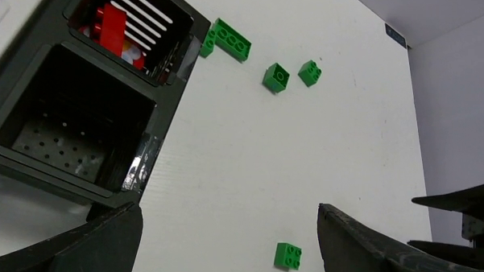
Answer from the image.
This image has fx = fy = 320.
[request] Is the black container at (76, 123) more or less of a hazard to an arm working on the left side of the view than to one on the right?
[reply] more
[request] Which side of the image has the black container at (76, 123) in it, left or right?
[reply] left
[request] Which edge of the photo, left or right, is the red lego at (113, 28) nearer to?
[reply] left
